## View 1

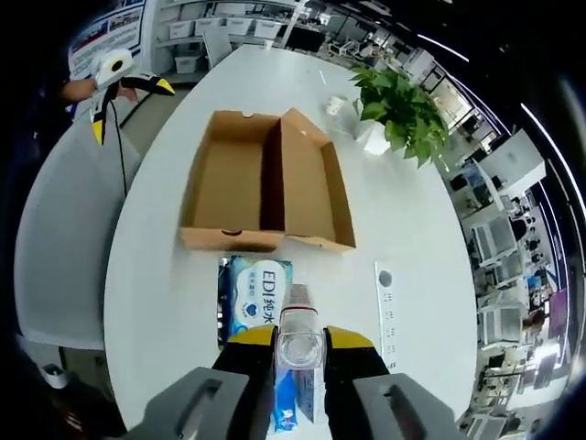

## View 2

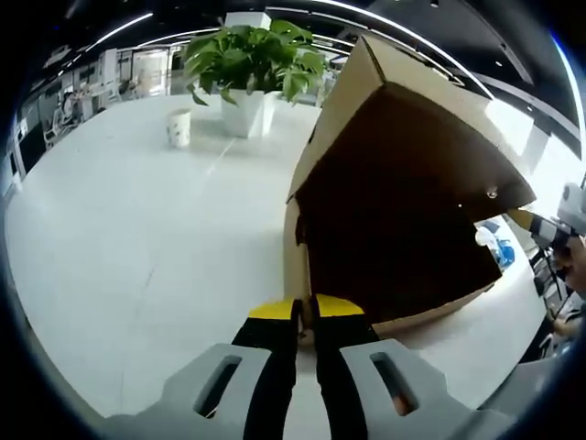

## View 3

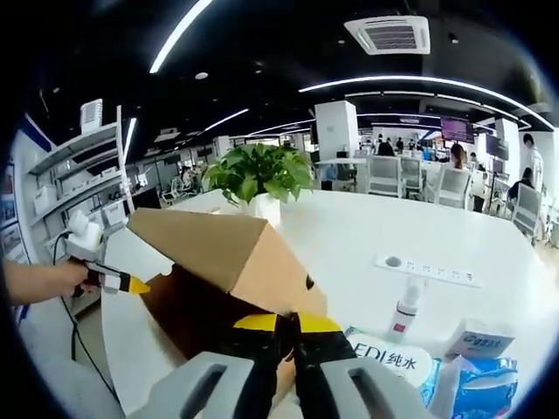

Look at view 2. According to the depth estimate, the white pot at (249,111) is 40 centimetres from the camera.
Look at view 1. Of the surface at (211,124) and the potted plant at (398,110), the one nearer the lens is the surface at (211,124).
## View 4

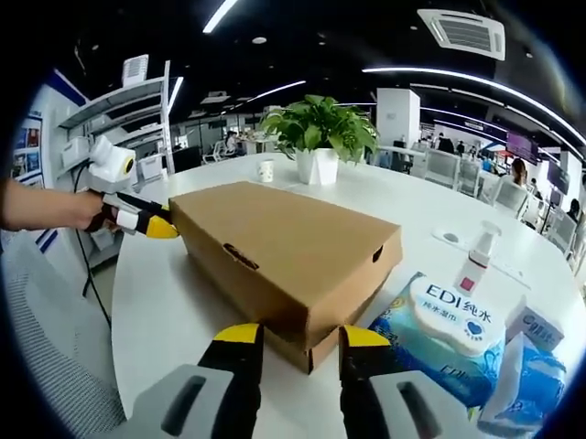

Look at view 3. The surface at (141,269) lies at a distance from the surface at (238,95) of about 472 centimetres.
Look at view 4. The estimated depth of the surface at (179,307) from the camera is 20 centimetres.
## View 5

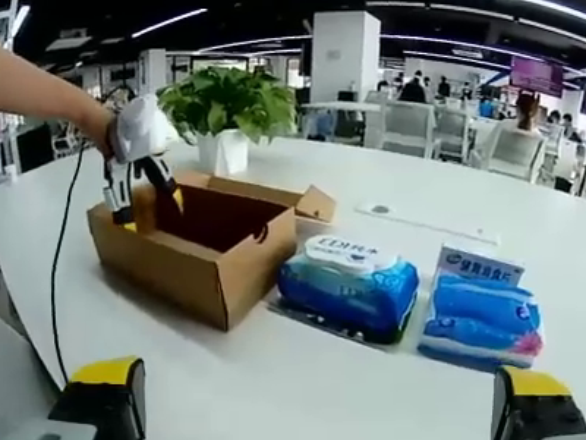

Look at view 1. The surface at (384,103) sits 39 centimetres from the camera.
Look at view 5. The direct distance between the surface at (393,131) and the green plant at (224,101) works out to 213 centimetres.
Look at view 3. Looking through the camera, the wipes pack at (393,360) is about 13 centimetres away.
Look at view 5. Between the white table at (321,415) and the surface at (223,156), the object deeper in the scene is the surface at (223,156).
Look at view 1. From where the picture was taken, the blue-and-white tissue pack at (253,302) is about 24 centimetres away.
